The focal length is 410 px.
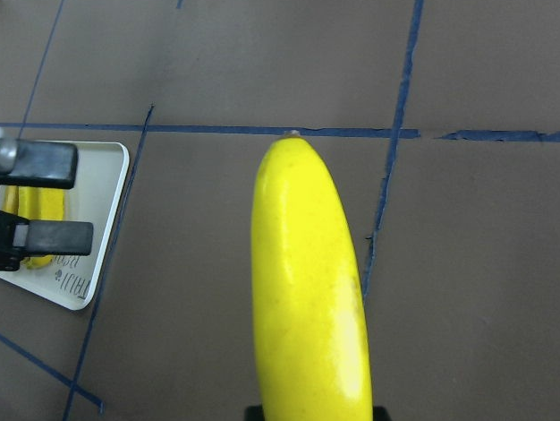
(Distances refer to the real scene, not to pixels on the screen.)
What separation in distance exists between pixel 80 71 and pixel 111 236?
36.9cm

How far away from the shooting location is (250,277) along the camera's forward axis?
1.585 feet

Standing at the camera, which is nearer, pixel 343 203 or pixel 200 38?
pixel 343 203

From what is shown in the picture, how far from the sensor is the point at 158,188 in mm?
600

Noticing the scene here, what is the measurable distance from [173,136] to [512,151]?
43.8 cm

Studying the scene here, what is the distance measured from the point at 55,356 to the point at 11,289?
19.5 cm

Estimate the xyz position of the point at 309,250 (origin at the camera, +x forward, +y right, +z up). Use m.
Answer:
(0.132, 0.009, -0.013)

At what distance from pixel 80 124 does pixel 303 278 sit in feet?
2.443

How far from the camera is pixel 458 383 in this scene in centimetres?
35.0

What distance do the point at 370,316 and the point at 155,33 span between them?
1.885ft

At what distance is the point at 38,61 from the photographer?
899 millimetres

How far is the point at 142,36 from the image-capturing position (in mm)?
709

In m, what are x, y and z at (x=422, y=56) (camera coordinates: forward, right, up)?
(0.431, 0.149, 0.160)

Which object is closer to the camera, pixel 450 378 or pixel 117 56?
pixel 450 378

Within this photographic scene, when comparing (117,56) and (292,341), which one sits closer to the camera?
(292,341)

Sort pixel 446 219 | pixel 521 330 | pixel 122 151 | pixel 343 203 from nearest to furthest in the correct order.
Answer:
1. pixel 521 330
2. pixel 446 219
3. pixel 343 203
4. pixel 122 151

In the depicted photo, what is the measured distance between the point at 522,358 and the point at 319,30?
410 millimetres

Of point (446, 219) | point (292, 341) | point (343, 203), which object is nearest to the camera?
point (292, 341)

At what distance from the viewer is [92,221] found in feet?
2.174

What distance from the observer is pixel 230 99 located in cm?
56.4

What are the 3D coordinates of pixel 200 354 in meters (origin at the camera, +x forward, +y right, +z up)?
(0.495, -0.095, -0.172)

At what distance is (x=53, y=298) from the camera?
2.175 feet

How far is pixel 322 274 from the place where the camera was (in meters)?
0.130
